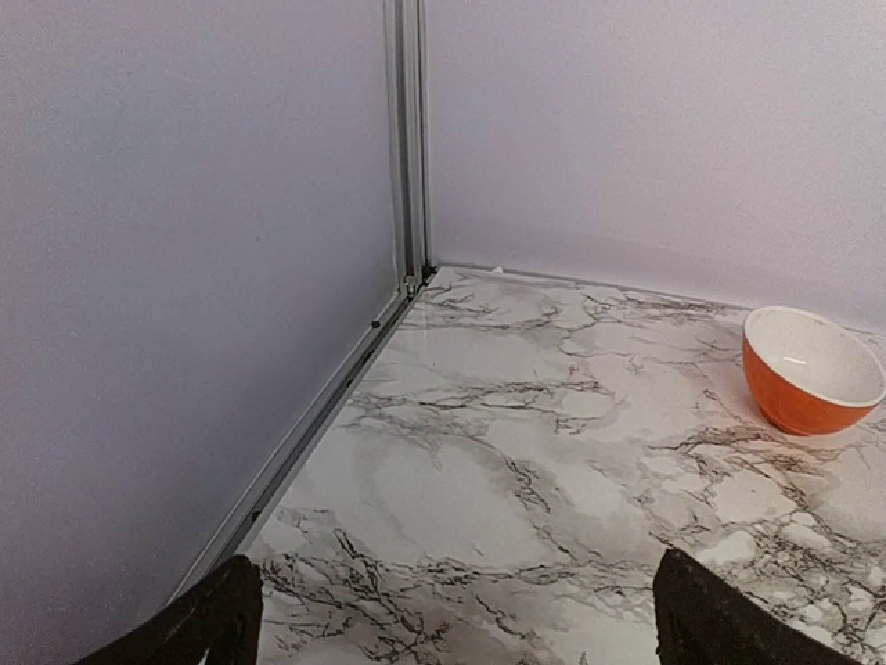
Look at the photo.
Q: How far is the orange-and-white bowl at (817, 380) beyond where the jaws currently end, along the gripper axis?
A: 17.8 centimeters.
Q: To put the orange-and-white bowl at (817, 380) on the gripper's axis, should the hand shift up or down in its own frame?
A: Down.
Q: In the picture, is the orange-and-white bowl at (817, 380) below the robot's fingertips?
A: No.
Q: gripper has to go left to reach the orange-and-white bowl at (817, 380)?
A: No.
